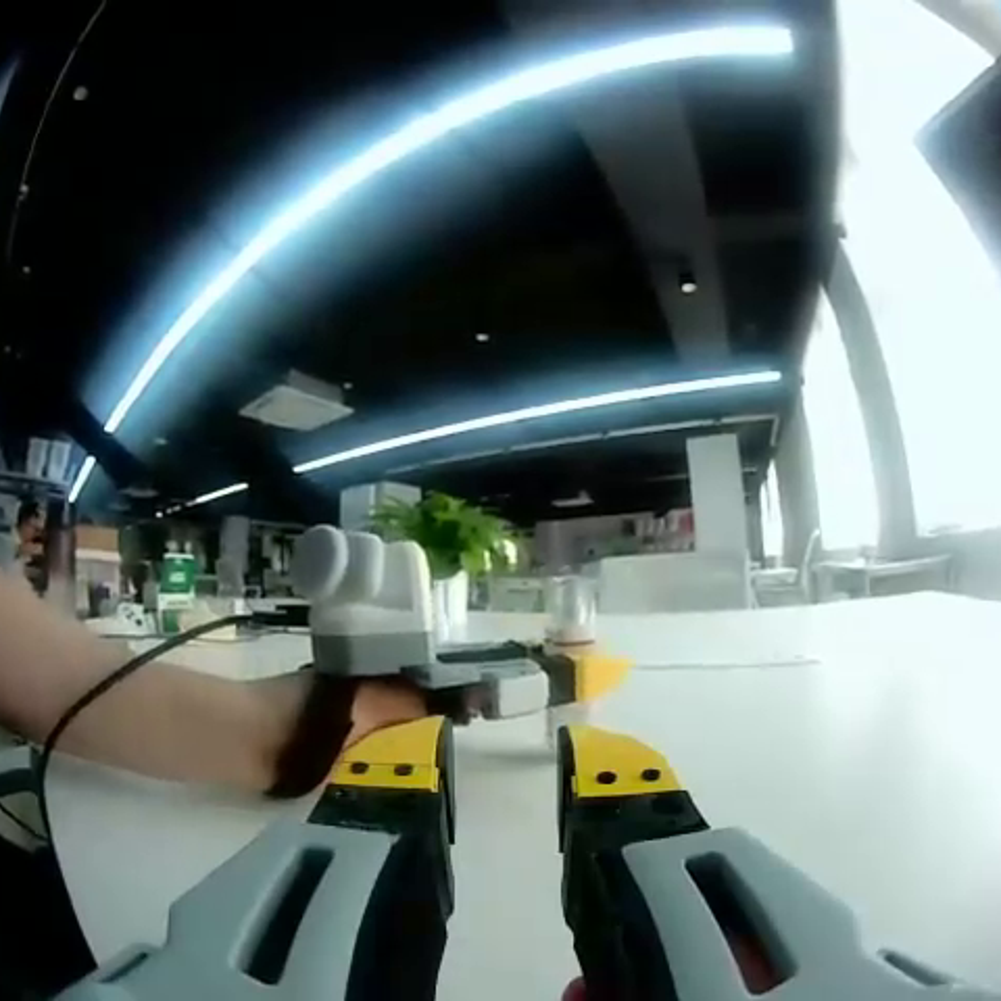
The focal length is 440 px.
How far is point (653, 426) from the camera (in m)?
4.76
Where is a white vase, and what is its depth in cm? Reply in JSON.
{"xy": [453, 589], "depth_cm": 102.0}
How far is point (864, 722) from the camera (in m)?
0.23
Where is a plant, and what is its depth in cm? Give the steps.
Pixel: (457, 532)
Edges: (379, 503), (502, 565)
Apparent span = sqrt((502 - 379)^2 + (565 - 503)^2) = 138 px
True span ≈ 32.5 cm
Distance from the camera = focal length * true span / apparent span = 440 * 32.5 / 138 = 103.6 cm
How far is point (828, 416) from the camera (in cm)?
289.0
